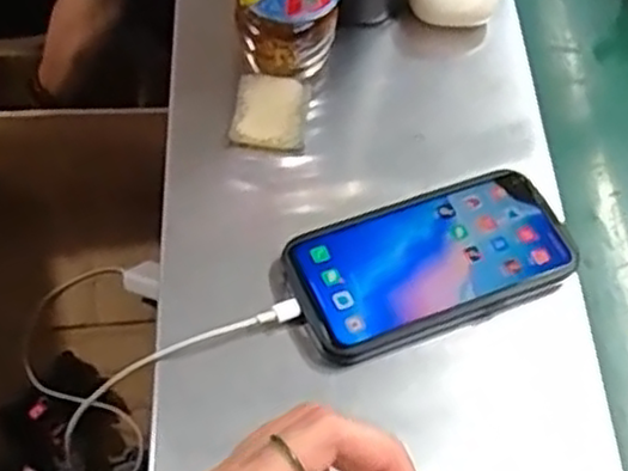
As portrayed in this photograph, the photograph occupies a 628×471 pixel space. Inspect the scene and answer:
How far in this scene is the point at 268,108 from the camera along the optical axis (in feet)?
1.730

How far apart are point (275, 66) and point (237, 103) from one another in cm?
3.9

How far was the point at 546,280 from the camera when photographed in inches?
18.67

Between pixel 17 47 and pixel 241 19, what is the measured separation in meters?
0.774

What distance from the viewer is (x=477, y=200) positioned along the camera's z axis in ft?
1.607

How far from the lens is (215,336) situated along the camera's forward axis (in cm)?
44.1

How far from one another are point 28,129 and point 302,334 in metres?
0.481

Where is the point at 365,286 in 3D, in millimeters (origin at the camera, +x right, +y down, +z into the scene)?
(28, 28, 454)

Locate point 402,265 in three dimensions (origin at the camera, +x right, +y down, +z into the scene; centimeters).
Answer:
(4.9, 1.7, 46.1)

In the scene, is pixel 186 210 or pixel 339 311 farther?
pixel 186 210

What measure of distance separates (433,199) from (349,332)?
10.0 centimetres

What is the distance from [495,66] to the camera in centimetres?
60.4

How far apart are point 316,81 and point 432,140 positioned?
133 mm

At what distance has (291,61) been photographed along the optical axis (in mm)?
536

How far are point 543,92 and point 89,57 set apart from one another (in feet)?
2.079

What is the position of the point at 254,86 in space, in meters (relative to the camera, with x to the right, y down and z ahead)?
(-0.038, -0.094, 0.531)

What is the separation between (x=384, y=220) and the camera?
47.7cm

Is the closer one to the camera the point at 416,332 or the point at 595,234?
the point at 416,332

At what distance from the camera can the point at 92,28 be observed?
97.6cm

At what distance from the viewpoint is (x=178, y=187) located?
505 mm

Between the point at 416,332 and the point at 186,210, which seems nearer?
the point at 416,332
